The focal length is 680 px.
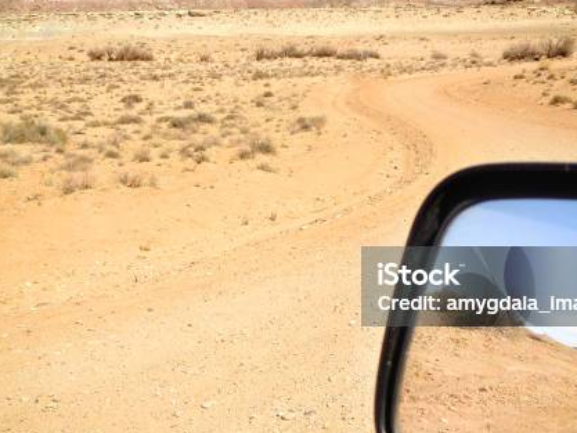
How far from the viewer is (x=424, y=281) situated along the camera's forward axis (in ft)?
7.74

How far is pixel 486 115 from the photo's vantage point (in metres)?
18.4

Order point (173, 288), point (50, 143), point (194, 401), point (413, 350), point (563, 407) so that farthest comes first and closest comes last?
point (50, 143) → point (173, 288) → point (194, 401) → point (413, 350) → point (563, 407)

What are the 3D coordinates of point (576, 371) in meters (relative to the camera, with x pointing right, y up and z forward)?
(0.82, -0.44, 1.97)

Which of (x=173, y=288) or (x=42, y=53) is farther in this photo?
(x=42, y=53)

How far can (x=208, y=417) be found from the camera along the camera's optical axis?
470 centimetres

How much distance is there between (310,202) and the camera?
35.1ft

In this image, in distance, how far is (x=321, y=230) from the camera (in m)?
9.06

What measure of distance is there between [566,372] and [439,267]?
0.54m

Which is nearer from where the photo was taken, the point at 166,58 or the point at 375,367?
the point at 375,367

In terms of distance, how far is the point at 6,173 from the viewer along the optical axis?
12.7 meters

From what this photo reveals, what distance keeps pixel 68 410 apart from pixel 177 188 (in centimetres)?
739

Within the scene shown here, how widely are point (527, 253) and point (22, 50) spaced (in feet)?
181

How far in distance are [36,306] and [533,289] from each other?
6011 mm

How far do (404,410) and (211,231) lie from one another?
283 inches

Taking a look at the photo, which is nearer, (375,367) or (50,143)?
(375,367)

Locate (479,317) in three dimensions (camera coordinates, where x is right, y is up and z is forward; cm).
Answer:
(69, -37, 250)

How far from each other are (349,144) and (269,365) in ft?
33.5

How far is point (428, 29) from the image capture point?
66806mm

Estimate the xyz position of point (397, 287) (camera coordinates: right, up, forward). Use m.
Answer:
(0.38, -0.24, 2.38)

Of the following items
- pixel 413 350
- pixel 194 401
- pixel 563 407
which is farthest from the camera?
pixel 194 401

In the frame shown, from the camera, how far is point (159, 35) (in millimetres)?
64294

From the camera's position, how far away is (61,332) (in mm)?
6230
